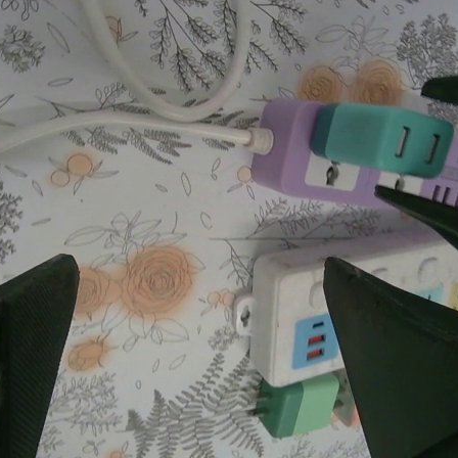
Sweeping upward from the bottom border of the picture, would the white power strip be reached after the teal plug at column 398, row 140? no
If the white power strip is struck on the side facing toward the teal plug, which way does it get knocked from the camera's view, right or left? left
Would it be incorrect to say the white power strip sits farther from the lens than the teal plug? no
Looking from the camera, where would a wedge on the teal plug stop it from drifting sideways into the white power strip, right or left? left
